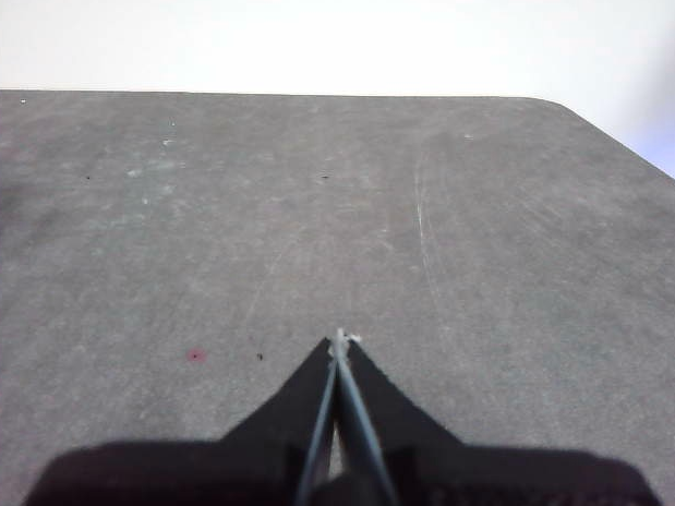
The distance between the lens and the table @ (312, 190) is 19 inches.
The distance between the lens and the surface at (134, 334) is 12 inches.
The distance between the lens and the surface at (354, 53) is 27 inches.
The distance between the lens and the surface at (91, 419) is 10 inches.
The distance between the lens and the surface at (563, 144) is 24 inches.
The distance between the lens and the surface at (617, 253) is 16 inches.
